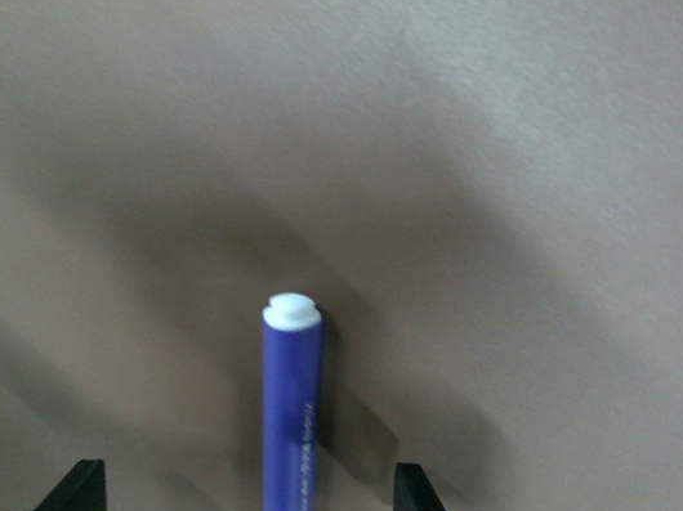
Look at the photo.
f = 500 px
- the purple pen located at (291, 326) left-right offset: Right: 1.3 cm
